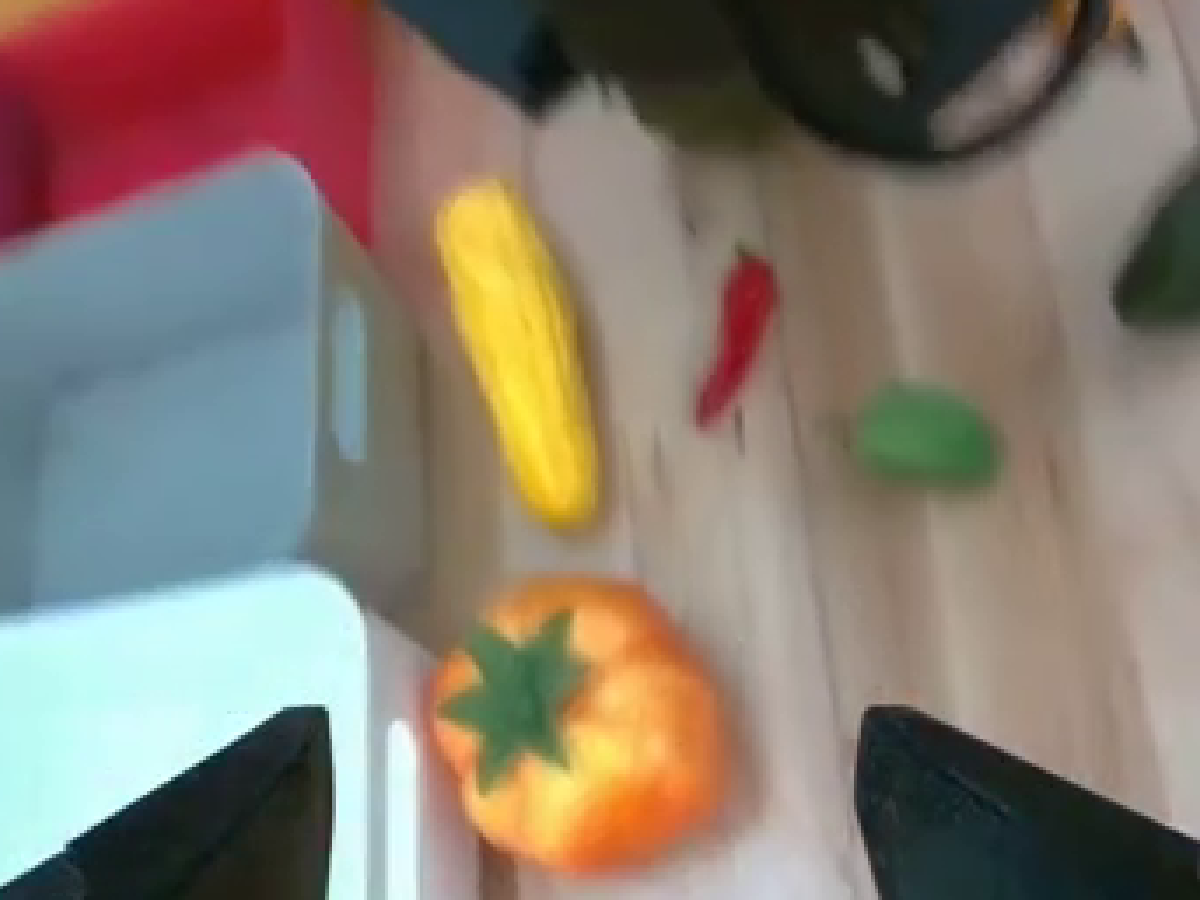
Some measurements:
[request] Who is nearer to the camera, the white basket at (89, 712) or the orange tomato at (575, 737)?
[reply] The orange tomato
